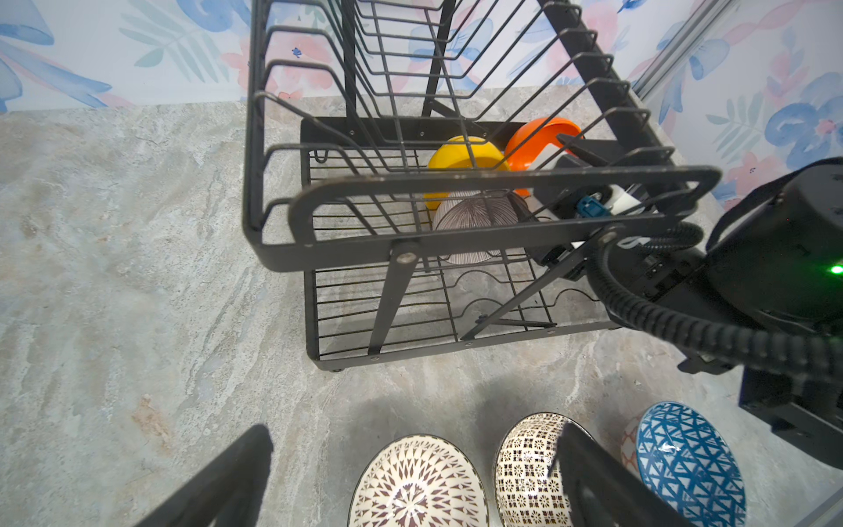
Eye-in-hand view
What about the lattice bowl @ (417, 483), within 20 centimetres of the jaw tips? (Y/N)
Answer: N
